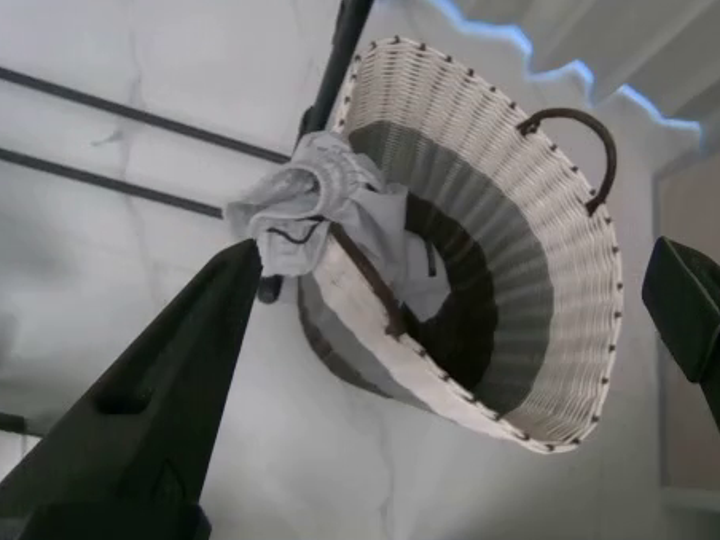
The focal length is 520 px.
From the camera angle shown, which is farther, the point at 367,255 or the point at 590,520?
the point at 590,520

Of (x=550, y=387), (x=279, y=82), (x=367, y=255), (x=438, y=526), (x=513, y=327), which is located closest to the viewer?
(x=367, y=255)

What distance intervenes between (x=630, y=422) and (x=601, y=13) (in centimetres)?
91.0

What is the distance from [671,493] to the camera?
1.014 m

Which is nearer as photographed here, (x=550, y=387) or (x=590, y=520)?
(x=550, y=387)

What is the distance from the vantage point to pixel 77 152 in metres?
0.953

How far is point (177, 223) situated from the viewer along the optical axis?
0.960 m

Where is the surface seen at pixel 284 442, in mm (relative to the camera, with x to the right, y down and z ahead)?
(-128, 296, 905)

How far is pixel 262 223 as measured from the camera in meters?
0.536

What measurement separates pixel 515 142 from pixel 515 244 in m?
0.186

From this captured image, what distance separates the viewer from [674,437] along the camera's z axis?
1.044 m

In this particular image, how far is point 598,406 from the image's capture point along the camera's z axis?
571 millimetres

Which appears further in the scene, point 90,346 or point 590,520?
point 590,520

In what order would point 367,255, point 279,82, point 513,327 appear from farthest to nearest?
point 279,82, point 513,327, point 367,255

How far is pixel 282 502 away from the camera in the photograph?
0.882 metres

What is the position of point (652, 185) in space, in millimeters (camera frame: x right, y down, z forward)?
(770, -223, 1282)

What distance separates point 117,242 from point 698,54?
4.248 feet

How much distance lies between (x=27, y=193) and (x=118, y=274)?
0.654 ft

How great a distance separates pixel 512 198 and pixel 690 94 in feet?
2.773

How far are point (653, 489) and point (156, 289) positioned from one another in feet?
3.535

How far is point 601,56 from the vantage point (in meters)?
1.219

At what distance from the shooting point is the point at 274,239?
55.8 cm

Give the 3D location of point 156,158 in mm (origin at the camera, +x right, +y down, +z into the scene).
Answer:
(-368, -204, 984)
